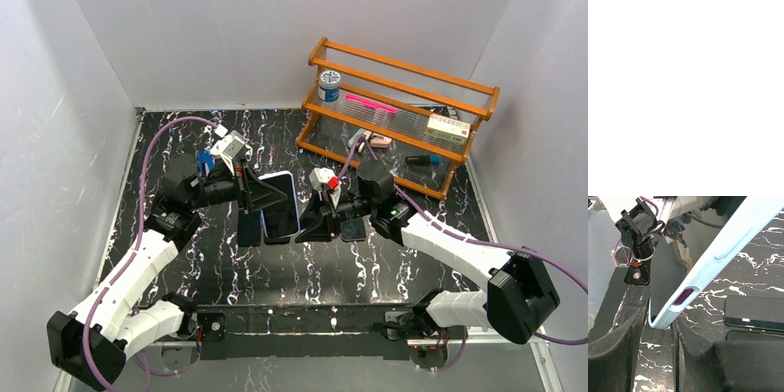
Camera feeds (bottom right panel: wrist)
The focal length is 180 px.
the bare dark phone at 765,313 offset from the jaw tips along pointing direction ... 11.2 centimetres
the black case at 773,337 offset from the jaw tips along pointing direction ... 6.5 centimetres
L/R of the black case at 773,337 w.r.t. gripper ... Right
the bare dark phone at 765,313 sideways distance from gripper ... Right: 21.1 centimetres
